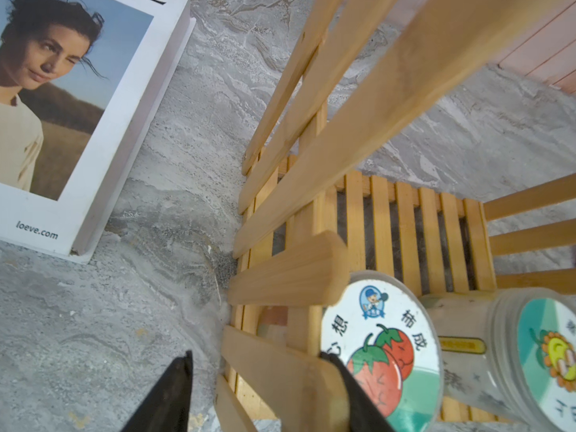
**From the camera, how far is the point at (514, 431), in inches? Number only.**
11.9

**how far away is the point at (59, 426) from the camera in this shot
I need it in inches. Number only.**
6.2

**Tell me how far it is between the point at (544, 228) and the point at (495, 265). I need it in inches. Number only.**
3.6

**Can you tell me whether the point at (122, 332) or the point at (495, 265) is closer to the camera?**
point at (122, 332)

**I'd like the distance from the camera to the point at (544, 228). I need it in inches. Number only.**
10.9

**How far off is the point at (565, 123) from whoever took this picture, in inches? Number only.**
19.9

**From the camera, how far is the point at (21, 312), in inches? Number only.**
6.5

